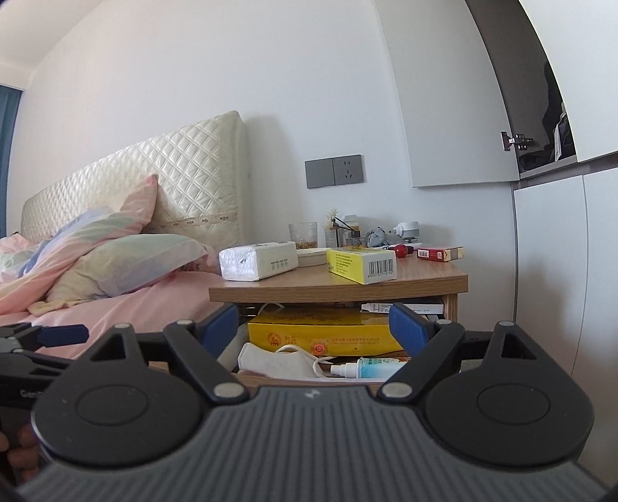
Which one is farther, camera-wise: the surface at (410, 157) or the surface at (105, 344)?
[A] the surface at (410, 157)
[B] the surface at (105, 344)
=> [A]
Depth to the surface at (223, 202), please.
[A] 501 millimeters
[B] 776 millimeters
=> [B]
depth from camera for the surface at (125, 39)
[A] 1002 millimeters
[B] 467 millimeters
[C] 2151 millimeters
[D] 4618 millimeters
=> [A]
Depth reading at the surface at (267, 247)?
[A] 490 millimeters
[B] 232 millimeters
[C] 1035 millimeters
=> [A]
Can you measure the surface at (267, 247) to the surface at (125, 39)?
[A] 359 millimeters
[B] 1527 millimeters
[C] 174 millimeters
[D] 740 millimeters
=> [B]
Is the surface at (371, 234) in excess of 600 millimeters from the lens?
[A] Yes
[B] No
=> [A]
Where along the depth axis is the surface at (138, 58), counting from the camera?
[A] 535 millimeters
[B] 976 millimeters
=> [B]
